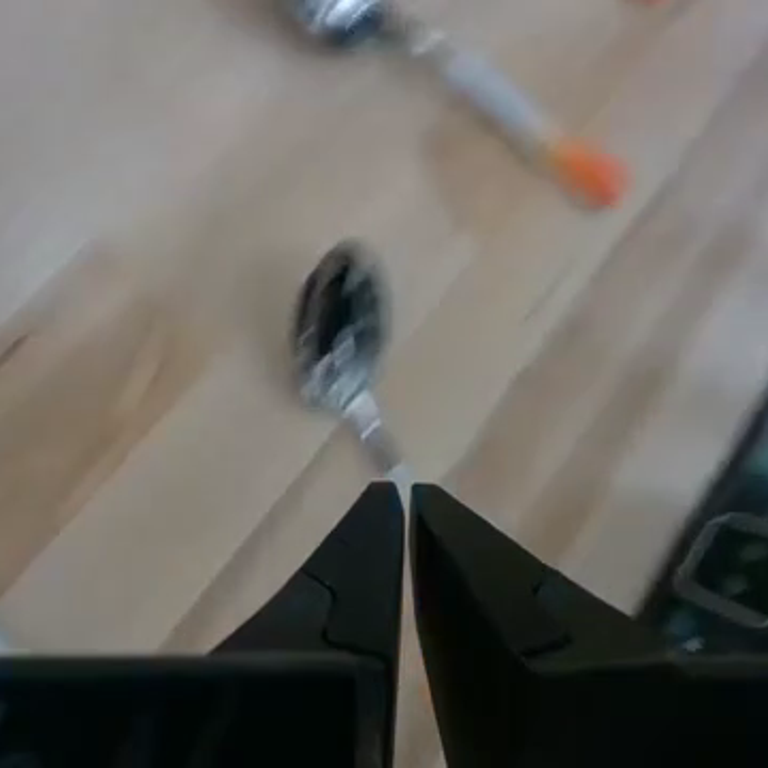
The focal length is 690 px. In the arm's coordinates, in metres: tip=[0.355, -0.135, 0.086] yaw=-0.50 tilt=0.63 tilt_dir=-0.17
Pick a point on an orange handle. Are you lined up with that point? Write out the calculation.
Orange handle: pixel (587, 173)
Where the gripper would land if lowered straight down: (188, 419)
Offset right in the image ≈ 0.155 m
Offset up in the image ≈ 0.075 m
Image right, in the arm's axes = (cos(yaw), sin(yaw)) = (cos(-0.50), sin(-0.50)) = (0.878, -0.479)
Image up, in the arm's axes = (-sin(yaw), cos(yaw)) = (0.479, 0.878)
Move = offset right * image right + offset up * image up = 0.155 * (0.878, -0.479) + 0.075 * (0.479, 0.878) = (0.172, -0.008) m
New position = tip + move = (0.355, -0.135) + (0.172, -0.008) = (0.527, -0.143) m
Length of the move = sqrt(0.172^2 + (-0.008)^2) = 0.172 m
Lined up (within 0.02 m)? 0.172 >= 0.02, so no
